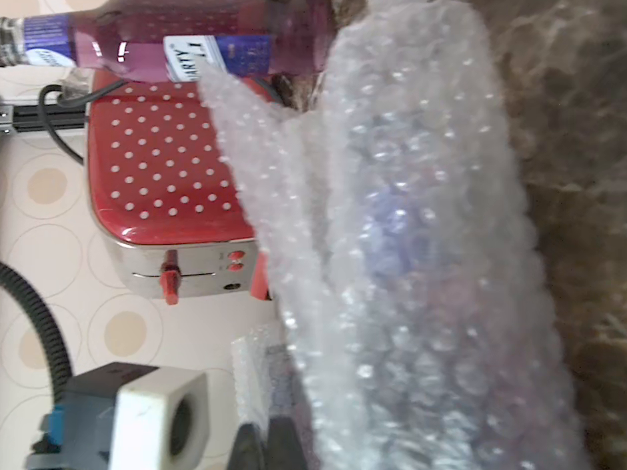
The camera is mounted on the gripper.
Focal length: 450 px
Prompt: From where this photo was taken, how far away is the spot at pixel (159, 99)?
Response: 41.2 centimeters

Prompt: From where this photo was taken, how far away is the spot at pixel (601, 105)?
Response: 11.4 centimeters

Prompt: From where this photo was taken, how far away is the spot at pixel (510, 45)?
Response: 13.9 centimeters

Prompt: From where this photo was taken, how far away is the spot at pixel (1, 447)?
Response: 56.1 centimeters

Prompt: From where this photo was taken, how far away is the spot at pixel (397, 103)?
Response: 12.6 centimeters

Prompt: From where this photo was taken, how far away is the spot at pixel (154, 281)?
Response: 44.8 centimeters

